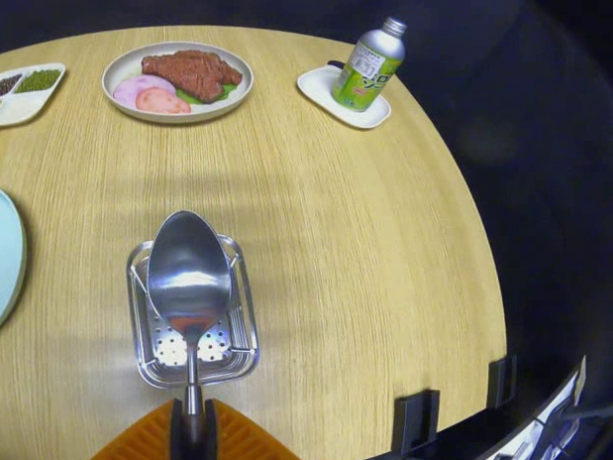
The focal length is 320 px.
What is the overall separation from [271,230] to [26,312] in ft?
0.893

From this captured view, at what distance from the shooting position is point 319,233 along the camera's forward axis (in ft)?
1.178

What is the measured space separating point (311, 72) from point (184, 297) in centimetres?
49.2

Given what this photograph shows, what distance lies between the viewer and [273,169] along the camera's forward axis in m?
0.376

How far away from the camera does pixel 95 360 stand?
224mm

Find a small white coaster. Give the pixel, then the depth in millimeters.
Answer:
(367, 117), 490 millimeters

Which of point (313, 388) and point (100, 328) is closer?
point (100, 328)

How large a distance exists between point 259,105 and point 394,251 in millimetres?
278

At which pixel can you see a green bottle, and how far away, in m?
(370, 64), 0.396 m

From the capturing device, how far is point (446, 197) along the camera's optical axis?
0.476 meters

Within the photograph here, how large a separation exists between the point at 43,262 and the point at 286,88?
42.8cm

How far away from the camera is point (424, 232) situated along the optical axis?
0.421 metres

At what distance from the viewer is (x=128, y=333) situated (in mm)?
244

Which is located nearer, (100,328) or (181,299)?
(181,299)

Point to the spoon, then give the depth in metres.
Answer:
[189, 275], 0.140 metres

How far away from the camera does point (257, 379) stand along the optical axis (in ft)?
0.896

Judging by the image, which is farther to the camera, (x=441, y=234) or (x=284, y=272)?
(x=441, y=234)

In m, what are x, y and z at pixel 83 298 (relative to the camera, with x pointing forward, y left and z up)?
(0.242, 0.204, -0.071)

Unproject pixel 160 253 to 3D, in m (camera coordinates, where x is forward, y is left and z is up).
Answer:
(0.141, 0.068, -0.012)

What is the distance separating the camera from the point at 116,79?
1.170 feet

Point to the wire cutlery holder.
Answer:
[170, 353]
